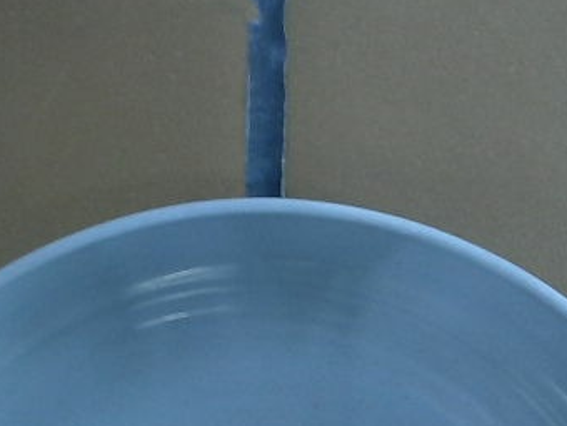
camera to the spot at pixel (396, 353) distance pls
Tell me briefly. Answer: About 19.5 centimetres.
Quick sanity check: the spot at pixel (526, 107) more than 30 centimetres out from the camera? Return a boolean. Answer: false
how far away is the spot at pixel (219, 167) from the camera in this shot
Tell me briefly. Answer: It's about 19.9 centimetres away.
From the camera, how far is the spot at pixel (254, 171)? Tell me briefly. Answer: 20.0 centimetres.
How far off is the spot at pixel (526, 107) from the spot at pixel (219, 167)? Tell me briefly. Answer: Looks like 8.3 centimetres.
How far away from the viewer does the spot at pixel (564, 256) sit? Tell me briefly. Answer: Its depth is about 20.6 centimetres.
